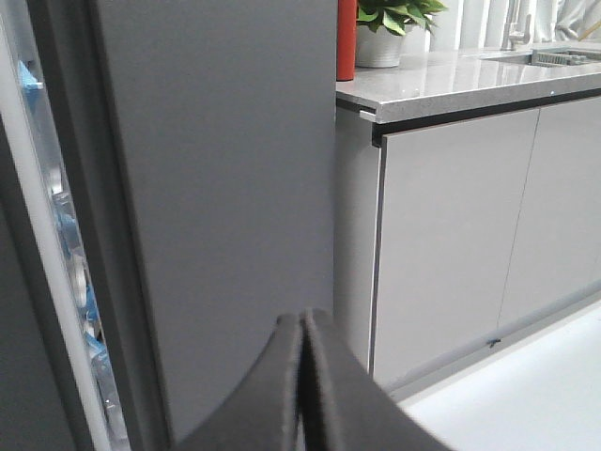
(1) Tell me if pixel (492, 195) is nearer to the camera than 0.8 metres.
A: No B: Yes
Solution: A
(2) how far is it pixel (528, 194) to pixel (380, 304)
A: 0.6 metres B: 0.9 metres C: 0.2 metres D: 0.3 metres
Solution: A
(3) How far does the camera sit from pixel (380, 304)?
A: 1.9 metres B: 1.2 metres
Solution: B
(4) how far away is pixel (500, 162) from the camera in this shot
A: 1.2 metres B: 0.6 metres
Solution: A
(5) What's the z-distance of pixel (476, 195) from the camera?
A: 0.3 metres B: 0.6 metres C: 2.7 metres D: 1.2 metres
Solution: D
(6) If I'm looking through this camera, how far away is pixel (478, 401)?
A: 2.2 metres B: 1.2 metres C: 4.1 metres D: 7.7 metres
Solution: B
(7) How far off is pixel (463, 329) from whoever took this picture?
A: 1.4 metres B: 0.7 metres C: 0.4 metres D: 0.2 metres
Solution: A
